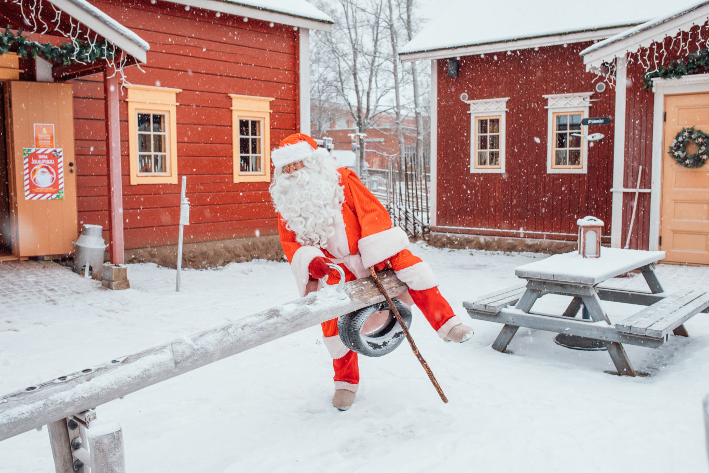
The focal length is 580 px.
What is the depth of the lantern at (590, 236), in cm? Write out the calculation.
Edge pixels: (590, 215), (590, 257)
Actual size ≈ 38.7 cm
Size in the image = 257 − 215 = 42 px
Distance from the camera = focal length × actual size / size in the image = 580 × 38.7 / 42 = 534.4 cm
